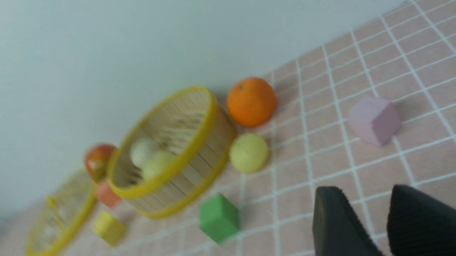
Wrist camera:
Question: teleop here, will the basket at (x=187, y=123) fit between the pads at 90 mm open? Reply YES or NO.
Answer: NO

